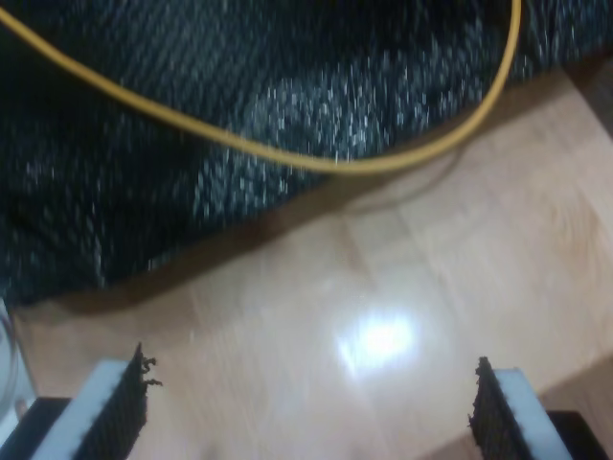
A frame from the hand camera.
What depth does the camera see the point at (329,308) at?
Maybe 16.6 inches.
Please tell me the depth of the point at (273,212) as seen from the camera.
17.6 inches from the camera.
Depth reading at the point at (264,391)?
I'd estimate 15.9 inches.
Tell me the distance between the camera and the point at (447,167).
17.8 inches.
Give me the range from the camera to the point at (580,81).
18.3 inches or so.
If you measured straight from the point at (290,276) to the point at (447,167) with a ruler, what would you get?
That's roughly 5.8 inches.
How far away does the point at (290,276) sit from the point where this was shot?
Looks like 17.0 inches.
